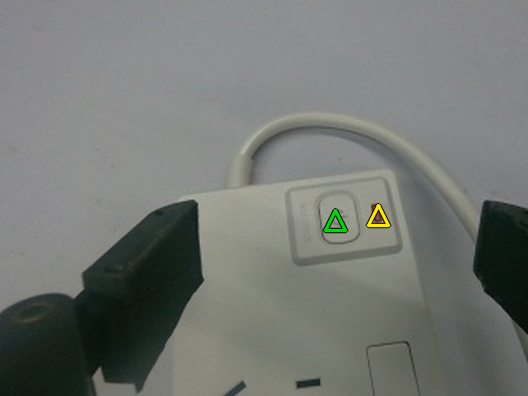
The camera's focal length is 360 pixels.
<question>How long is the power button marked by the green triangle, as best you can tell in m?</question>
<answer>0.018 m.</answer>
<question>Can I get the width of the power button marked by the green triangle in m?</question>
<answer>0.013 m.</answer>
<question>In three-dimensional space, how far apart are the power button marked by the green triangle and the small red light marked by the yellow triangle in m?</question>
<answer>0.015 m.</answer>
